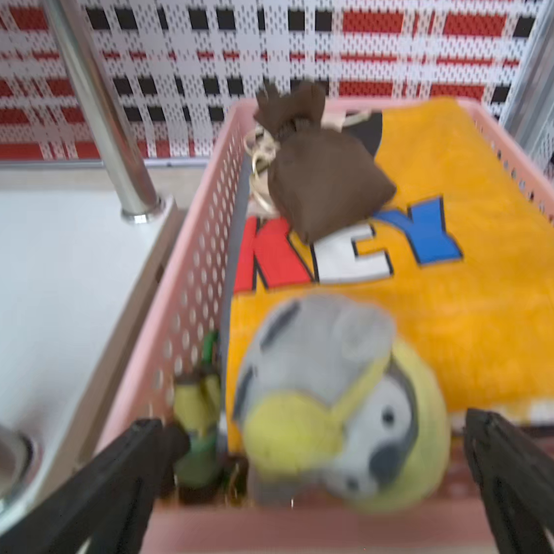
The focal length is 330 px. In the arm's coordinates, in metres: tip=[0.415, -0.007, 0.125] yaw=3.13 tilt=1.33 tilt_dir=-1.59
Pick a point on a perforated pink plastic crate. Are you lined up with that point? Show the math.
Perforated pink plastic crate: at (195, 249)
Where the gripper would land if it went straight down: (314, 448)
Error right in the image ≈ -0.073 m
Error up in the image ≈ 0.119 m
Image right, in the arm's axes = (cos(yaw), sin(yaw)) = (cos(3.13), sin(3.13)) = (-1.000, 0.012)
Image up, in the arm's axes = (-sin(yaw), cos(yaw)) = (-0.012, -1.000)
Move = error right * image right + error up * image up = -0.073 * (-1.000, 0.012) + 0.119 * (-0.012, -1.000) = (0.072, -0.120) m
New position = tip + move = (0.415, -0.007) + (0.072, -0.120) = (0.487, -0.127) m
Length of the move = sqrt(0.072^2 + (-0.120)^2) = 0.140 m
Lined up (within 0.02 m)? 0.140 >= 0.02, so no
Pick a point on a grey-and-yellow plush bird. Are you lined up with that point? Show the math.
Grey-and-yellow plush bird: at (350, 404)
Where the gripper would land if it went straight down: (314, 448)
Error right in the image ≈ 0.011 m
Error up in the image ≈ 0.009 m
Image right, in the arm's axes = (cos(yaw), sin(yaw)) = (cos(3.13), sin(3.13)) = (-1.000, 0.012)
Image up, in the arm's axes = (-sin(yaw), cos(yaw)) = (-0.012, -1.000)
Move = error right * image right + error up * image up = 0.011 * (-1.000, 0.012) + 0.009 * (-0.012, -1.000) = (-0.011, -0.009) m
New position = tip + move = (0.415, -0.007) + (-0.011, -0.009) = (0.404, -0.016) m
Length of the move = sqrt((-0.011)^2 + (-0.009)^2) = 0.014 m
Lined up (within 0.02 m)? 0.014 < 0.02, so yes
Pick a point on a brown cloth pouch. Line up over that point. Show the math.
Brown cloth pouch: at (324, 177)
Where the gripper would land if it went straight down: (314, 448)
Error right in the image ≈ 0.006 m
Error up in the image ≈ 0.150 m
Image right, in the arm's axes = (cos(yaw), sin(yaw)) = (cos(3.13), sin(3.13)) = (-1.000, 0.012)
Image up, in the arm's axes = (-sin(yaw), cos(yaw)) = (-0.012, -1.000)
Move = error right * image right + error up * image up = 0.006 * (-1.000, 0.012) + 0.150 * (-0.012, -1.000) = (-0.008, -0.150) m
New position = tip + move = (0.415, -0.007) + (-0.008, -0.150) = (0.407, -0.157) m
Length of the move = sqrt((-0.008)^2 + (-0.150)^2) = 0.150 m
Already lined up (within 0.02 m)? 0.150 >= 0.02, so no
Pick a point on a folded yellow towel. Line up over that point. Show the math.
Folded yellow towel: at (477, 280)
Where the gripper would land if it went straight down: (314, 448)
Error right in the image ≈ 0.091 m
Error up in the image ≈ 0.091 m
Image right, in the arm's axes = (cos(yaw), sin(yaw)) = (cos(3.13), sin(3.13)) = (-1.000, 0.012)
Image up, in the arm's axes = (-sin(yaw), cos(yaw)) = (-0.012, -1.000)
Move = error right * image right + error up * image up = 0.091 * (-1.000, 0.012) + 0.091 * (-0.012, -1.000) = (-0.092, -0.090) m
New position = tip + move = (0.415, -0.007) + (-0.092, -0.090) = (0.323, -0.097) m
Length of the move = sqrt((-0.092)^2 + (-0.090)^2) = 0.129 m
Already lined up (within 0.02 m)? 0.129 >= 0.02, so no
